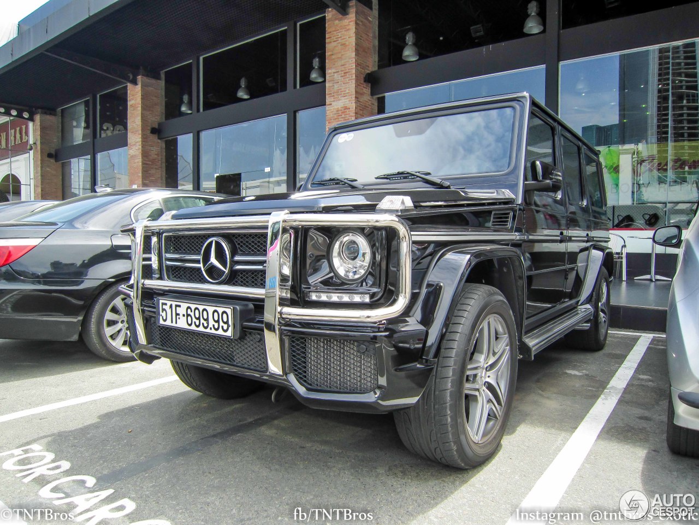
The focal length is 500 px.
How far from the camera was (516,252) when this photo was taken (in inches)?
103

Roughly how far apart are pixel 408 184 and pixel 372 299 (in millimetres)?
1204

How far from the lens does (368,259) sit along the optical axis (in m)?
1.92

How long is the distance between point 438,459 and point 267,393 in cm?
161

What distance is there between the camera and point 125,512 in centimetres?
197

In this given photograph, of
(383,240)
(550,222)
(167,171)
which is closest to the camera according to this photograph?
(383,240)

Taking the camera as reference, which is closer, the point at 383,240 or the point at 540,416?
the point at 383,240

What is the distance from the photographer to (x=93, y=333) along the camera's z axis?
4105 millimetres

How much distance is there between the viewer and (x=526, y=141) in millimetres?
3059

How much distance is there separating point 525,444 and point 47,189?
2313cm

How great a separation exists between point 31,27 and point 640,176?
16075 mm

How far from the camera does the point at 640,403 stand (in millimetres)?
3223

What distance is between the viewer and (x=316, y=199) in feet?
7.03

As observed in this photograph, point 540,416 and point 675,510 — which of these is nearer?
point 675,510

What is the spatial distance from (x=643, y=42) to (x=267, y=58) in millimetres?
8998

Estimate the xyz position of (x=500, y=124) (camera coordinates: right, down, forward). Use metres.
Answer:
(0.94, -0.86, 3.12)

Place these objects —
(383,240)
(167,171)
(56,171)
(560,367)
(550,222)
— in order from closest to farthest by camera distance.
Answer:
1. (383,240)
2. (550,222)
3. (560,367)
4. (167,171)
5. (56,171)

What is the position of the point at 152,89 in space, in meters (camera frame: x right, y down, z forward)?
(-6.28, -5.50, 15.89)

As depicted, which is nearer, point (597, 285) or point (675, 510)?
point (675, 510)

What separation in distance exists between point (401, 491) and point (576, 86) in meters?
9.55

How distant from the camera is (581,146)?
14.7 ft

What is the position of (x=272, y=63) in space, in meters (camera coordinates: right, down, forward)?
(-2.09, -5.37, 13.48)

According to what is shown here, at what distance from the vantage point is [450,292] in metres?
2.01
